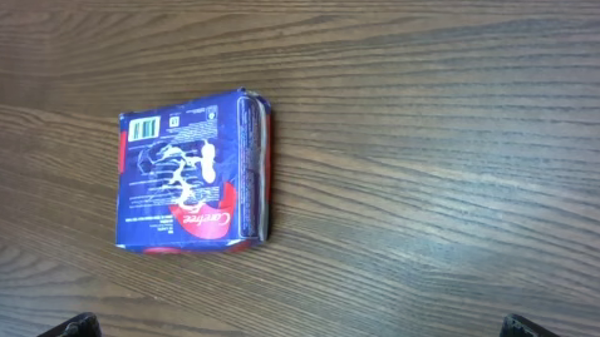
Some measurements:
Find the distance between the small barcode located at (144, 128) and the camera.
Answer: 33.9 centimetres.
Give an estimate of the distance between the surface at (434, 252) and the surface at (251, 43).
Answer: 24.9 centimetres.
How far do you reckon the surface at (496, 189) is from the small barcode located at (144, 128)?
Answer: 27.7 centimetres.
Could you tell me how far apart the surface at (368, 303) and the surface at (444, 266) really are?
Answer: 6.3 centimetres.
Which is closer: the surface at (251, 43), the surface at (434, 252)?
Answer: The surface at (434, 252).
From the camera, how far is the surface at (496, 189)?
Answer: 28.9 centimetres.
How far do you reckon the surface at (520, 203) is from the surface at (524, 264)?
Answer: 4.2 centimetres.
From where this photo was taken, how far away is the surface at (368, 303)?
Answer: 30.5 centimetres.
